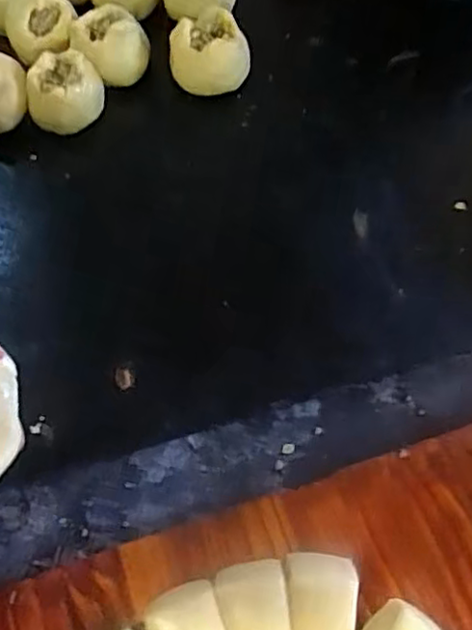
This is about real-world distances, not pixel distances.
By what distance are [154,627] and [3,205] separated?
0.442 m

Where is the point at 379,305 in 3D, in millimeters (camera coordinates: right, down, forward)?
(130, -7, 599)

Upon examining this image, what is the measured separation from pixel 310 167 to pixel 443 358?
0.770ft

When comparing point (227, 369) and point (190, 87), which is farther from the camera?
point (190, 87)

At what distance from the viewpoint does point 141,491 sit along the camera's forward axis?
20.93 inches

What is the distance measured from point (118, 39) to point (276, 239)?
0.260 meters

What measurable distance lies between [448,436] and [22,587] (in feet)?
1.087

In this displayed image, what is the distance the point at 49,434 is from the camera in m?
0.540

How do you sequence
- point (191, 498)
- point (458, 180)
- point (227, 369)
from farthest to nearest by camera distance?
1. point (458, 180)
2. point (227, 369)
3. point (191, 498)

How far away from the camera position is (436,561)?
1.480 feet

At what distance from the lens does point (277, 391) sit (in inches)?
22.33

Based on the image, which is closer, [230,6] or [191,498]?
[191,498]

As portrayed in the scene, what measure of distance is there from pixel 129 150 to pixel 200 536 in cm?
41.0

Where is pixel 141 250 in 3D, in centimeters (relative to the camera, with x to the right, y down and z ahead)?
(-9.2, -6.0, 65.0)

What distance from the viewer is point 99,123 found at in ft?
2.303

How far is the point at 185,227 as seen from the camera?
2.143ft

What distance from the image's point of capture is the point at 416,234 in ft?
2.074

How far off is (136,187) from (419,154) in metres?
0.289

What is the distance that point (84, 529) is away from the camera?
516 millimetres

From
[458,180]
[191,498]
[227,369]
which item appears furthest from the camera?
[458,180]

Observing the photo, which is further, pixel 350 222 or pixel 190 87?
pixel 190 87

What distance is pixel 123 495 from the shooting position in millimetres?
530

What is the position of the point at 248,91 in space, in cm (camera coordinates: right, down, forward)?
(1.3, -23.3, 72.2)
